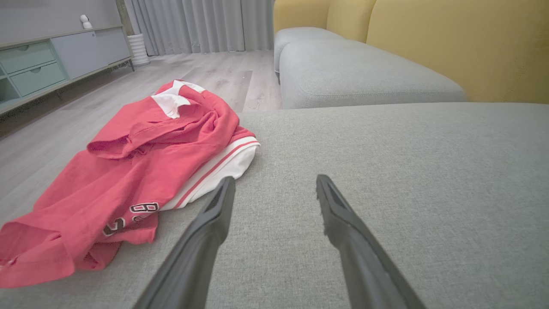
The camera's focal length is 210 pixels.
Question: How do the low cabinet at (52, 56) and the surface at (209, 234) compare, which is closer to the camera?
Answer: The surface at (209, 234).

Question: How do the surface at (217, 89) and the surface at (152, 186) compare, which is closer to the camera?
Answer: The surface at (152, 186).

Question: How do the surface at (226, 66) and the surface at (200, 196) compare, which is closer to the camera?
Answer: The surface at (200, 196).

Question: Let me know the depth of the surface at (276, 238). Report lengths in cm.
Answer: 19.6 cm.

Question: i need the depth for the surface at (137, 191)
Report lengths in cm.
Answer: 20.6 cm.

Question: I need the actual distance from the surface at (217, 89) to the low cabinet at (52, 56), not the on-screen one. Report lengths in cm.
Answer: 130.6 cm.

